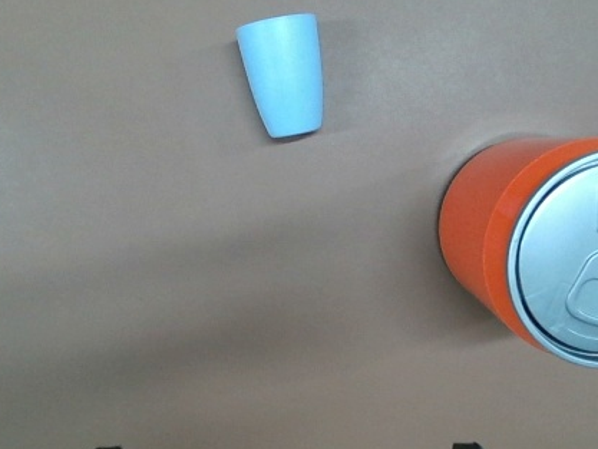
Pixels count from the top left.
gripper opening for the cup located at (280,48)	0.07 metres
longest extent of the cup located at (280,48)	0.11 metres
